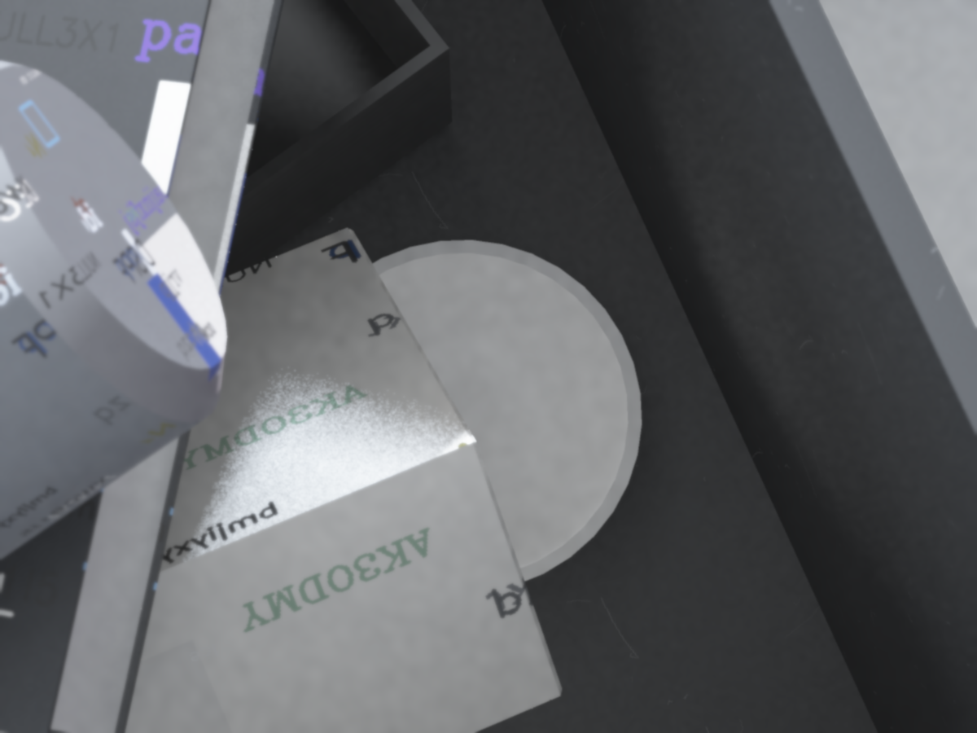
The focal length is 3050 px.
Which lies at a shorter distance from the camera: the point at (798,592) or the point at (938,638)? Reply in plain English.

Comparing the point at (798,592) with the point at (938,638), the nearer to the camera is the point at (938,638).

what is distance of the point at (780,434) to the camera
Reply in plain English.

By my estimate, the point at (780,434) is 0.652 m from the camera.

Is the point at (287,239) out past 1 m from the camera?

No

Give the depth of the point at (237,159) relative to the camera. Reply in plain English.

In this image, the depth of the point at (237,159) is roughly 0.548 m.

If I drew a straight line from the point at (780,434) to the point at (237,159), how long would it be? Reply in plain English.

The Euclidean distance from the point at (780,434) to the point at (237,159) measures 0.158 m.

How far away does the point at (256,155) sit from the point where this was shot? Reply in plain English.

The point at (256,155) appears at a camera distance of 0.709 m.

